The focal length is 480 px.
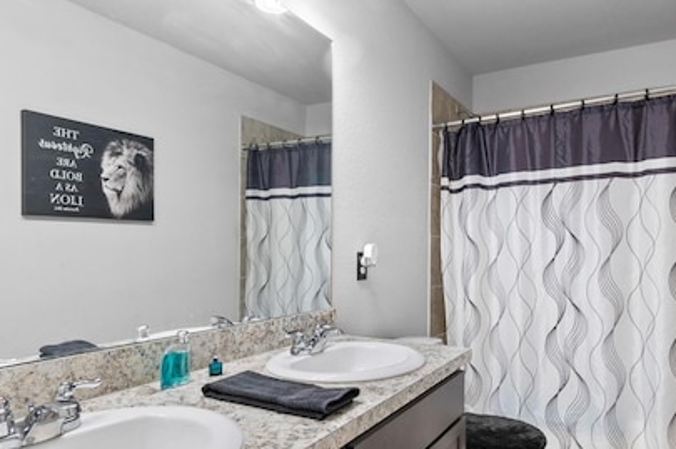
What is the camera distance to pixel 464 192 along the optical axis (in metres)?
2.64

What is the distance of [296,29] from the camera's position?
177 centimetres

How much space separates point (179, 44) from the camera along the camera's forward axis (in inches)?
54.6

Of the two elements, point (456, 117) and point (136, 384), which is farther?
point (456, 117)

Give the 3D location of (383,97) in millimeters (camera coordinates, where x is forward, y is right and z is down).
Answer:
(2259, 213, -581)

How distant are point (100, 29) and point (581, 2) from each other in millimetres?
2254

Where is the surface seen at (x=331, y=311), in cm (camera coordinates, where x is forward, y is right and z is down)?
(190, -2, 35)

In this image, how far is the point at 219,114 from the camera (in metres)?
1.49

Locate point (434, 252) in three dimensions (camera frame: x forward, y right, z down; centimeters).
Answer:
(274, 56, 17)

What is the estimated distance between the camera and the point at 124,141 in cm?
121

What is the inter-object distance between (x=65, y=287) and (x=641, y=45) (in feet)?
10.6

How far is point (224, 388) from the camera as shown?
1100 mm

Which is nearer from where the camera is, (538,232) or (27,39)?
(27,39)

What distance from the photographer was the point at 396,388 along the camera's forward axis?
3.89ft

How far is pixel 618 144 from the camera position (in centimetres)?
227

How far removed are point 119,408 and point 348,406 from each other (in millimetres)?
478

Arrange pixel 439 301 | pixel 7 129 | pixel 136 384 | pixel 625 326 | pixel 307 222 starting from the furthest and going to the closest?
1. pixel 439 301
2. pixel 625 326
3. pixel 307 222
4. pixel 136 384
5. pixel 7 129

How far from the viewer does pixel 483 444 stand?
1.77 meters

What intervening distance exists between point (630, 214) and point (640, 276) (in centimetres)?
29

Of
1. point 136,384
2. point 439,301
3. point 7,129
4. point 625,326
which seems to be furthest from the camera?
point 439,301

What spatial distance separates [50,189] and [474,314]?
82.0 inches

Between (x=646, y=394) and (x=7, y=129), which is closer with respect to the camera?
(x=7, y=129)

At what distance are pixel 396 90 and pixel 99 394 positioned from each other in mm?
1832
